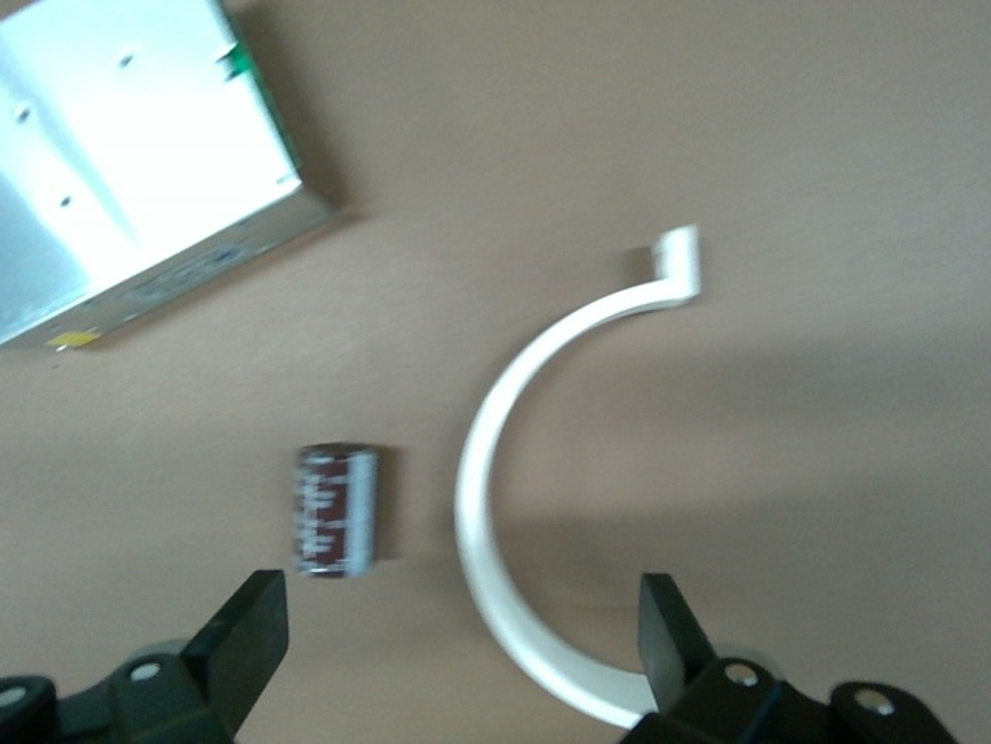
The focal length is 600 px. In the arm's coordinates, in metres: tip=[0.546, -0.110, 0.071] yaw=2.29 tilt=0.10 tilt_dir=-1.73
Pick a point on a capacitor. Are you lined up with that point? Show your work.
Capacitor: pixel (336, 509)
Spot straight below the gripper: (482, 547)
Error right in the picture ≈ -0.053 m
Error up in the picture ≈ 0.015 m
Picture right, in the arm's axes = (cos(yaw), sin(yaw)) = (cos(2.29), sin(2.29)) = (-0.659, 0.752)
Picture up, in the arm's axes = (-sin(yaw), cos(yaw)) = (-0.752, -0.659)
Move = error right · picture right + error up · picture up = -0.053 · (-0.659, 0.752) + 0.015 · (-0.752, -0.659) = (0.024, -0.050) m
Target = tip + move = (0.546, -0.110) + (0.024, -0.050) = (0.570, -0.160) m
Length of the move = √(0.024² + (-0.050)²) = 0.055 m
Lined up (within 0.02 m)? 0.055 ≥ 0.02, so no
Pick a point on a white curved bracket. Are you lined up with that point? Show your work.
White curved bracket: pixel (477, 513)
Spot straight below the gripper: (482, 547)
Error right in the picture ≈ -0.002 m
Error up in the picture ≈ 0.012 m
Picture right, in the arm's axes = (cos(yaw), sin(yaw)) = (cos(2.29), sin(2.29)) = (-0.659, 0.752)
Picture up, in the arm's axes = (-sin(yaw), cos(yaw)) = (-0.752, -0.659)
Move = error right · picture right + error up · picture up = -0.002 · (-0.659, 0.752) + 0.012 · (-0.752, -0.659) = (-0.008, -0.009) m
Target = tip + move = (0.546, -0.110) + (-0.008, -0.009) = (0.538, -0.119) m
Length of the move = √((-0.008)² + (-0.009)²) = 0.012 m
Lined up (within 0.02 m)? 0.012 < 0.02, so yes
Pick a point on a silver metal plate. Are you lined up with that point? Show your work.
Silver metal plate: pixel (126, 172)
Spot straight below the gripper: (482, 547)
Error right in the picture ≈ -0.120 m
Error up in the picture ≈ 0.136 m
Picture right, in the arm's axes = (cos(yaw), sin(yaw)) = (cos(2.29), sin(2.29)) = (-0.659, 0.752)
Picture up, in the arm's axes = (-sin(yaw), cos(yaw)) = (-0.752, -0.659)
Move = error right · picture right + error up · picture up = -0.120 · (-0.659, 0.752) + 0.136 · (-0.752, -0.659) = (-0.023, -0.180) m
Target = tip + move = (0.546, -0.110) + (-0.023, -0.180) = (0.523, -0.290) m
Length of the move = √((-0.023)² + (-0.180)²) = 0.181 m
Lined up (within 0.02 m)? 0.181 ≥ 0.02, so no
